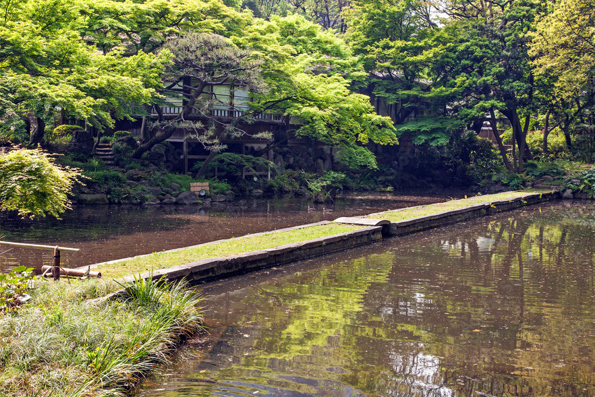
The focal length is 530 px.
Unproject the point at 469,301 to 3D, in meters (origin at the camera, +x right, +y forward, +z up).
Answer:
(2.86, 8.74, -1.71)

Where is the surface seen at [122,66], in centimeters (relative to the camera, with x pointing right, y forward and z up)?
(-695, 2120, 525)

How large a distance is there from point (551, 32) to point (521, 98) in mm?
5797

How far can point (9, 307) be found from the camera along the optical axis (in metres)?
6.15

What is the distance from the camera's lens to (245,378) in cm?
567

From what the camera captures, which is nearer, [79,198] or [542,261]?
[542,261]

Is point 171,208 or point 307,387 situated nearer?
point 307,387

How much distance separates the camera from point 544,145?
117ft

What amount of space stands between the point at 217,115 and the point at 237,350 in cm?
2358

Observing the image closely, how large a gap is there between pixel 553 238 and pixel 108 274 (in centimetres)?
1269

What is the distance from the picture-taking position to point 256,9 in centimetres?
4533

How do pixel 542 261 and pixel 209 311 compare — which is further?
pixel 542 261

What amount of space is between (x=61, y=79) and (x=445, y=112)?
82.9 ft

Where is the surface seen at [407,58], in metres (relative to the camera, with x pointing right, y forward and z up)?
(7.02, 33.59, 8.92)

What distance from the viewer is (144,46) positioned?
24306 mm

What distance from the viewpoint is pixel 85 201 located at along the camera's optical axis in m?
22.2

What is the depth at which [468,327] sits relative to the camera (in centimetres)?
740

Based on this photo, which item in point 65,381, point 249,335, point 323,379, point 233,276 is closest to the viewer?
point 65,381

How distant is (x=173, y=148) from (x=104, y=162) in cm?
459

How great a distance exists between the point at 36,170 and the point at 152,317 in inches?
164

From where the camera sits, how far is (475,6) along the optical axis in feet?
119

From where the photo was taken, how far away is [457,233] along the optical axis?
1664 cm

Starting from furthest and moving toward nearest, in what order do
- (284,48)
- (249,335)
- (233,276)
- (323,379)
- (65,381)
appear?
1. (284,48)
2. (233,276)
3. (249,335)
4. (323,379)
5. (65,381)
